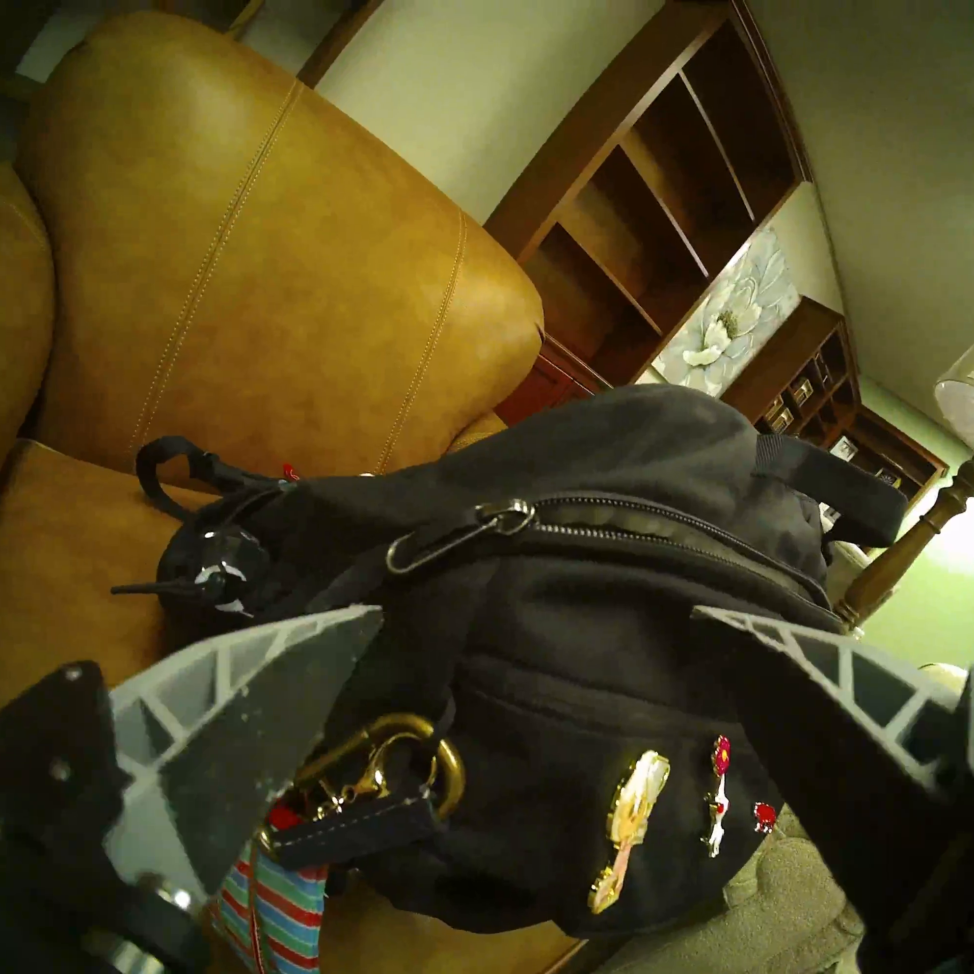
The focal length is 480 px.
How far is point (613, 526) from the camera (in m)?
0.140
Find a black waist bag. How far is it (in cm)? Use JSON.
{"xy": [537, 566], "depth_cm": 13.3}
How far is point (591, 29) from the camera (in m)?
1.380
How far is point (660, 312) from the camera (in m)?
2.156
